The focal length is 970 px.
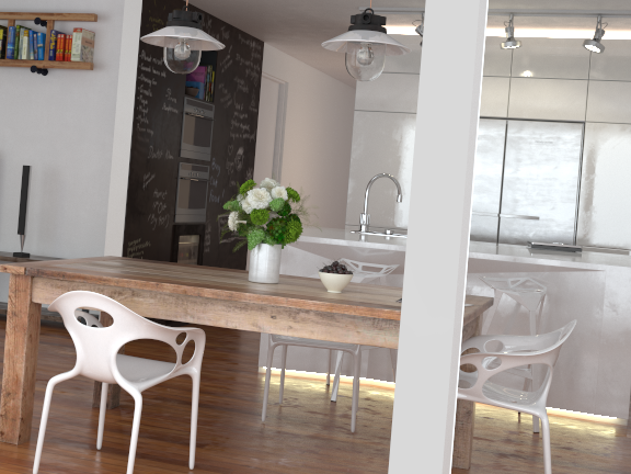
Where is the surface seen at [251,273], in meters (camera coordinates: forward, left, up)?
(4.10, 0.27, -0.15)

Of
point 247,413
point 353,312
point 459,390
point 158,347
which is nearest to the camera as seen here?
point 353,312

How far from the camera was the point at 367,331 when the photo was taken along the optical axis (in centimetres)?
358

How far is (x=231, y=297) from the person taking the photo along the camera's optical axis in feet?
12.0

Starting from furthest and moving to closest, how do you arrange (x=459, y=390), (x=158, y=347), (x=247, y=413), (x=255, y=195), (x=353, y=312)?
1. (x=158, y=347)
2. (x=247, y=413)
3. (x=255, y=195)
4. (x=459, y=390)
5. (x=353, y=312)

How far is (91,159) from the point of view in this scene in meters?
7.33

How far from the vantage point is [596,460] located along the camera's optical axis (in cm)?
463

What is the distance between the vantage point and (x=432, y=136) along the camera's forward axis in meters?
1.58

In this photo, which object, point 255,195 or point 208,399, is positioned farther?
point 208,399

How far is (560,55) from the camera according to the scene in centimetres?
728

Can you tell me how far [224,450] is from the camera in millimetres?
4204

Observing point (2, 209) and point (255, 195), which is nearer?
point (255, 195)

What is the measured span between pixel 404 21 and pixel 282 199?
3.78 m

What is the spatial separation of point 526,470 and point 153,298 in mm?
1810

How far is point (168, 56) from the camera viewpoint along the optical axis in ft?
13.7

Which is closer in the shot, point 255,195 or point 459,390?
point 459,390

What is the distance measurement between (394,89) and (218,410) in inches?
141

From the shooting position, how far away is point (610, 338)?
17.7ft

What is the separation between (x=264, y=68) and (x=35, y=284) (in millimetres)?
5407

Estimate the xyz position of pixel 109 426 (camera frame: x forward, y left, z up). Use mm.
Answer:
(4430, 940, -859)

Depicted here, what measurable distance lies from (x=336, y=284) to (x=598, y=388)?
217cm

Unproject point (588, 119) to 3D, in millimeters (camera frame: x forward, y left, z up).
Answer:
(7233, -2016, 872)

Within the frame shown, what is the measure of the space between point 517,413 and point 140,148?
10.2 feet
